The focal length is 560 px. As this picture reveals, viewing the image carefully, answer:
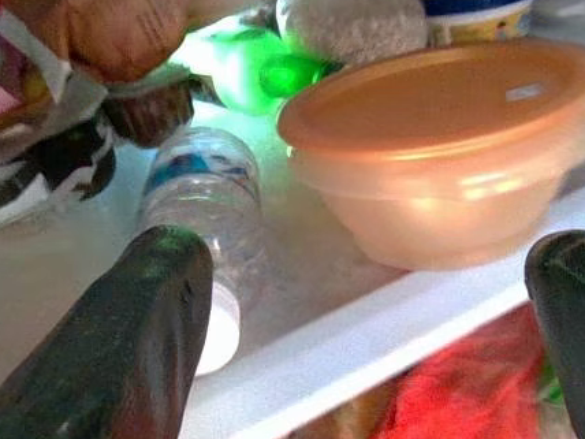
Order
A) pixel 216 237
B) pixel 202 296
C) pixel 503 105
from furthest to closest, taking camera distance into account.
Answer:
1. pixel 216 237
2. pixel 503 105
3. pixel 202 296

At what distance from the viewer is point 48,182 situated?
34.6 centimetres

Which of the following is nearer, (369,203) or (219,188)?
(369,203)

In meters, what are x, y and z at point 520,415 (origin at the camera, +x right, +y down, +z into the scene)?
(0.127, 0.109, 0.297)

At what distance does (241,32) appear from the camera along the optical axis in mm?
417

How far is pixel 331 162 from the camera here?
0.191m

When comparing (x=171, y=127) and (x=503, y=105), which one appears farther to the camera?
(x=171, y=127)

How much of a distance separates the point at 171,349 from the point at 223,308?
10.0 cm

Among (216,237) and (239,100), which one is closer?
(216,237)

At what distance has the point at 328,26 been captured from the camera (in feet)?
1.221

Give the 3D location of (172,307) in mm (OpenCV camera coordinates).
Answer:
(-17, 12, 80)

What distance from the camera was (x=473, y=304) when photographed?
200 millimetres

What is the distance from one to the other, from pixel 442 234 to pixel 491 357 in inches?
5.64

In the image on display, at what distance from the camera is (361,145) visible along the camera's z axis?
0.606 ft

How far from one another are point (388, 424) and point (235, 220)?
16.4 cm

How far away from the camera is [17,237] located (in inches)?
13.15

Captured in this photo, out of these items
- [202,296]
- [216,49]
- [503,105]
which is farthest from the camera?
[216,49]

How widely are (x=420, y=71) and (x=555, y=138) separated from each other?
0.293 ft

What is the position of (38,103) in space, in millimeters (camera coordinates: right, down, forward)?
(-146, -67, 334)

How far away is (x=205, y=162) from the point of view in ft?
0.843

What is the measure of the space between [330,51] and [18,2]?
0.204 meters

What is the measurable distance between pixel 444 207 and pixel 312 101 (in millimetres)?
88

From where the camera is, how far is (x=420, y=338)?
0.629 feet
